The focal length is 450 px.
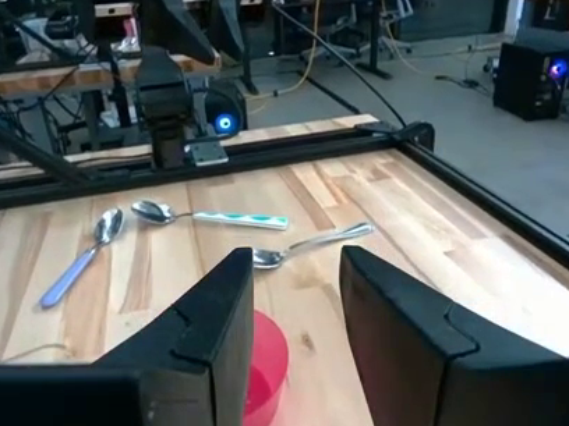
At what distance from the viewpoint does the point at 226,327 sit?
69 millimetres

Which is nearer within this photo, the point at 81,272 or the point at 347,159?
the point at 81,272

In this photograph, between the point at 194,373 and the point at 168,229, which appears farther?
the point at 168,229

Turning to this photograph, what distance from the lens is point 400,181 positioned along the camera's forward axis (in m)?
0.66

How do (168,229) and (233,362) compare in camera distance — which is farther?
(168,229)

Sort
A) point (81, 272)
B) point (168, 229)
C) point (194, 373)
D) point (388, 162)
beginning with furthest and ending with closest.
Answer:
point (388, 162) > point (168, 229) > point (81, 272) > point (194, 373)

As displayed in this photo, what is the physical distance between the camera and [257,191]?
2.124ft

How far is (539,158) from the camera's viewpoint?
9.093ft

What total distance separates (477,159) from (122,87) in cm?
213.5

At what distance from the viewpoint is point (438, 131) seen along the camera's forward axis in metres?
3.21

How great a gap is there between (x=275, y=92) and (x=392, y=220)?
3686 millimetres

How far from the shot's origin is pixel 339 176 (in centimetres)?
68.3

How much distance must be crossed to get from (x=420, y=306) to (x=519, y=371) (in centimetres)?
2.8

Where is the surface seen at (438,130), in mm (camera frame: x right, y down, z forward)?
(1081, -587, 3237)

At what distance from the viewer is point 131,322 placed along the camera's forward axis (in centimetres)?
42.2

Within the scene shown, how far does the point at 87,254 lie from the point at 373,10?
15.274 ft

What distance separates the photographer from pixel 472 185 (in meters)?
0.61

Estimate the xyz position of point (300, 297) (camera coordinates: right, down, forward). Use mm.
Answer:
(15, 82, 448)

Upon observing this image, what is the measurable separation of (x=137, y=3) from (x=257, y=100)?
360.0cm

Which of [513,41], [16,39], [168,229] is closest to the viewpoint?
[168,229]

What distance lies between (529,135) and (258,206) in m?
3.03

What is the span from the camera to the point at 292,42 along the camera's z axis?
4.72 meters

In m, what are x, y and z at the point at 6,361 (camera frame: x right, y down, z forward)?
(-0.240, 0.128, 0.383)
